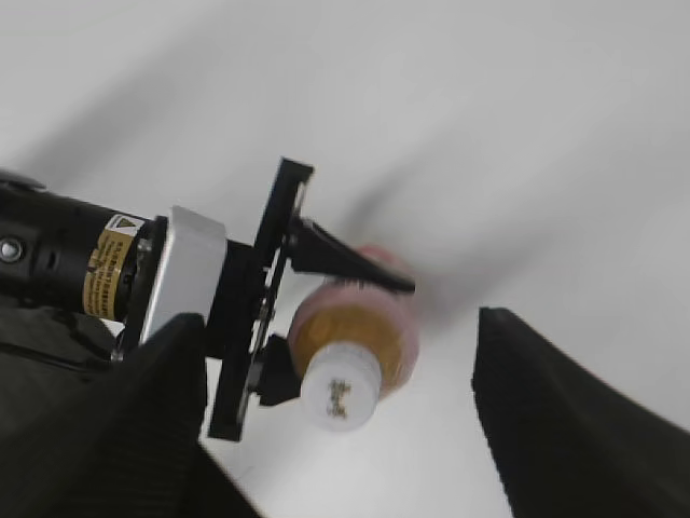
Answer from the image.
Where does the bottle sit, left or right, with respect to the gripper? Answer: Right
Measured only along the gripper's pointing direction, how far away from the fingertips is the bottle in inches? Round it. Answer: 5 inches
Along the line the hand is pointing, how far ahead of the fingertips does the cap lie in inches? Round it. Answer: 3 inches
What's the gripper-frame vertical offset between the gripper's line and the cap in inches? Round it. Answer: Down 3 inches
